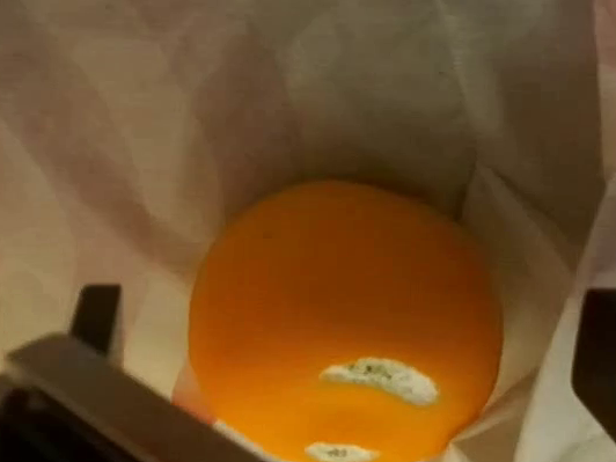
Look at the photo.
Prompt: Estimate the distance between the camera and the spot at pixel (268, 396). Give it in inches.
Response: The distance from the camera to the spot at pixel (268, 396) is 6.5 inches.

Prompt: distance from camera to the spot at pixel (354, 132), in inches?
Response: The distance between the camera and the spot at pixel (354, 132) comes out to 7.1 inches.

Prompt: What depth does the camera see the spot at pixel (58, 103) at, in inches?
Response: The spot at pixel (58, 103) sits 6.7 inches from the camera.

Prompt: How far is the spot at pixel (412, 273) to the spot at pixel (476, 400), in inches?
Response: The segment joining the spot at pixel (412, 273) and the spot at pixel (476, 400) has a length of 1.1 inches.

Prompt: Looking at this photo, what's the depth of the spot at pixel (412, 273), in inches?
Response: In this image, the depth of the spot at pixel (412, 273) is roughly 6.5 inches.

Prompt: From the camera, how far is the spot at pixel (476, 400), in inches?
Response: Seen from the camera, the spot at pixel (476, 400) lies at a depth of 6.8 inches.

